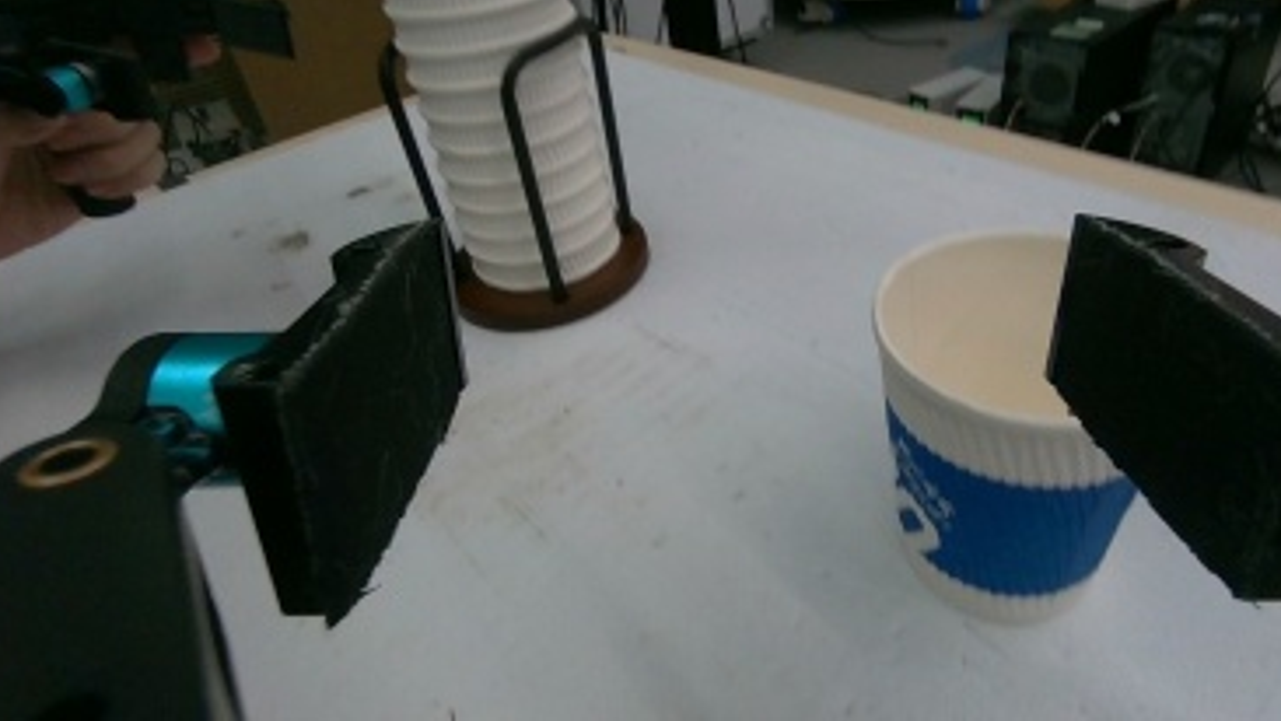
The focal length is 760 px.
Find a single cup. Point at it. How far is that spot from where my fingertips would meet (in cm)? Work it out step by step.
Where the fingertips would meet: at (756, 344), depth ≈ 11.2 cm
Single cup: at (985, 421), depth ≈ 16.8 cm
Ahead = object depth − fingertip depth = 16.8 − 11.2 = 5.6 cm
Right of the fingertips ≈ 5.5 cm
Down from the fingertips ≈ 2.0 cm
Total distance = √(ahead² + right² + down²) = √(5.6² + 5.5² + 2.0²) = 8.1 cm
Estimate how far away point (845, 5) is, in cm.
295.3
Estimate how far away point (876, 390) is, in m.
0.304
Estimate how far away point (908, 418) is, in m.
0.189
